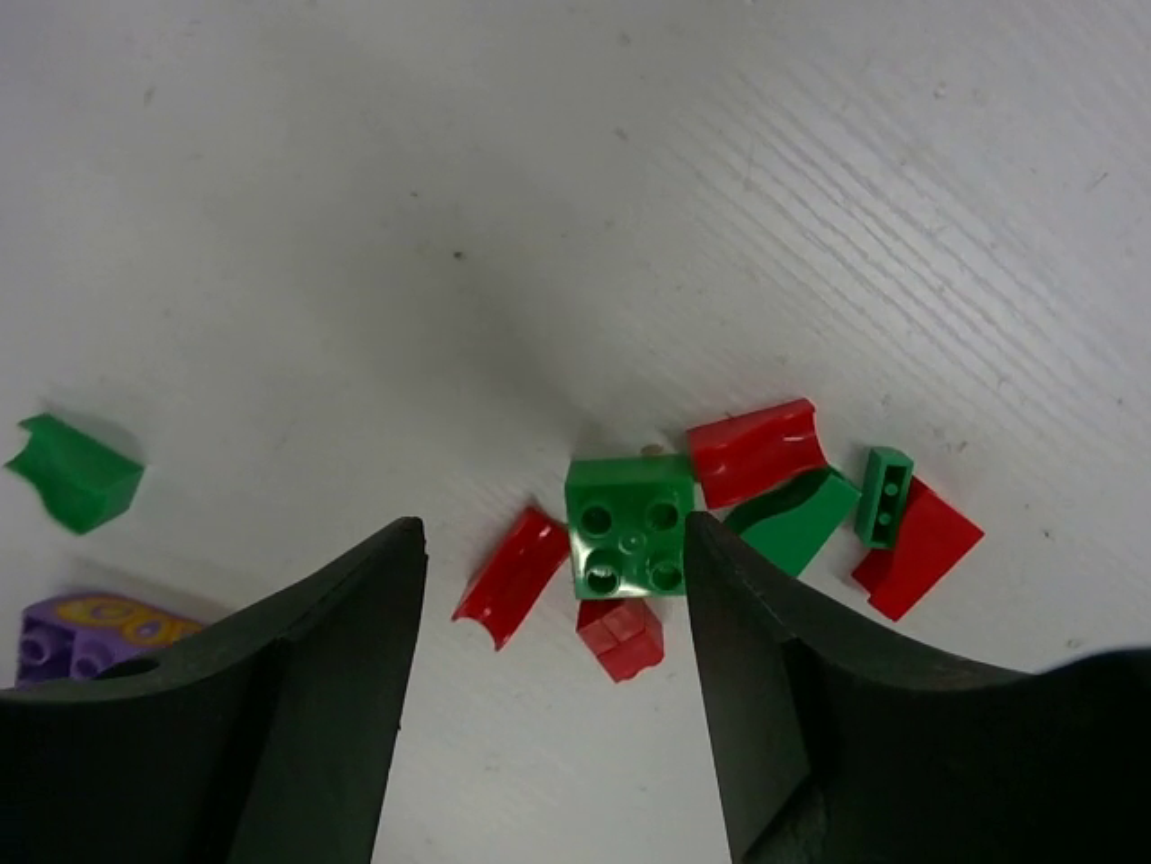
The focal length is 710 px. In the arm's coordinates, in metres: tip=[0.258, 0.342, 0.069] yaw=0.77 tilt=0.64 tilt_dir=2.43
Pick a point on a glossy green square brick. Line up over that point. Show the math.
Glossy green square brick: at (630, 504)
Where the gripper would land: (564, 494)
Error right in the picture ≈ 0.016 m
Error up in the picture ≈ -0.003 m
Picture right, in the arm's axes = (cos(yaw), sin(yaw)) = (cos(0.77), sin(0.77)) = (0.718, 0.696)
Picture up, in the arm's axes = (-sin(yaw), cos(yaw)) = (-0.696, 0.718)
Move = error right * picture right + error up * picture up = 0.016 * (0.718, 0.696) + (-0.003) * (-0.696, 0.718) = (0.014, 0.009) m
New position = tip + move = (0.258, 0.342) + (0.014, 0.009) = (0.272, 0.351) m
Length of the move = sqrt(0.014^2 + 0.009^2) = 0.017 m
Lined up already (within 0.02 m)? 0.017 < 0.02, so yes
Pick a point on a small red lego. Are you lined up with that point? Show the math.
Small red lego: at (745, 454)
Where the gripper would land: (564, 494)
Error right in the picture ≈ 0.043 m
Error up in the picture ≈ 0.008 m
Picture right, in the arm's axes = (cos(yaw), sin(yaw)) = (cos(0.77), sin(0.77)) = (0.718, 0.696)
Picture up, in the arm's axes = (-sin(yaw), cos(yaw)) = (-0.696, 0.718)
Move = error right * picture right + error up * picture up = 0.043 * (0.718, 0.696) + 0.008 * (-0.696, 0.718) = (0.025, 0.036) m
New position = tip + move = (0.258, 0.342) + (0.025, 0.036) = (0.283, 0.378) m
Length of the move = sqrt(0.025^2 + 0.036^2) = 0.044 m
Lined up (within 0.02 m)? 0.044 >= 0.02, so no
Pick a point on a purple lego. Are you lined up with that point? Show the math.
Purple lego: at (78, 634)
Where the gripper would land: (564, 494)
Error right in the picture ≈ -0.139 m
Error up in the picture ≈ -0.045 m
Picture right, in the arm's axes = (cos(yaw), sin(yaw)) = (cos(0.77), sin(0.77)) = (0.718, 0.696)
Picture up, in the arm's axes = (-sin(yaw), cos(yaw)) = (-0.696, 0.718)
Move = error right * picture right + error up * picture up = -0.139 * (0.718, 0.696) + (-0.045) * (-0.696, 0.718) = (-0.068, -0.129) m
New position = tip + move = (0.258, 0.342) + (-0.068, -0.129) = (0.190, 0.213) m
Length of the move = sqrt((-0.068)^2 + (-0.129)^2) = 0.146 m
Lined up (within 0.02 m)? 0.146 >= 0.02, so no
